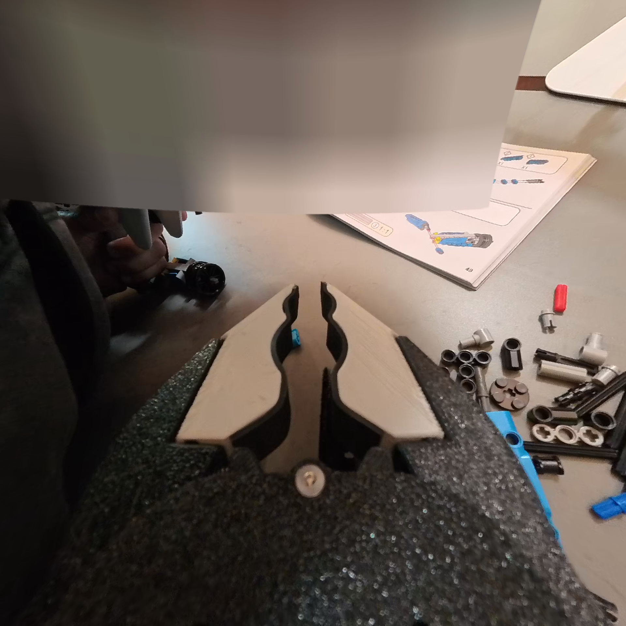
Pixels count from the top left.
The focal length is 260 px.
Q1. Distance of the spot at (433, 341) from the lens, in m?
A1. 0.159 metres.

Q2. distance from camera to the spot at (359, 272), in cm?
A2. Roughly 20.6 centimetres from the viewpoint.

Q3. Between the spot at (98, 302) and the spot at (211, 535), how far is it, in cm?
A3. It's about 18.7 centimetres.

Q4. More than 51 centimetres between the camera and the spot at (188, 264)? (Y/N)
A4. N

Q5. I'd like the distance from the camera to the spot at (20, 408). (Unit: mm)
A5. Close to 123 millimetres.

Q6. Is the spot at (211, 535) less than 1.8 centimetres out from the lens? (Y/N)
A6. N

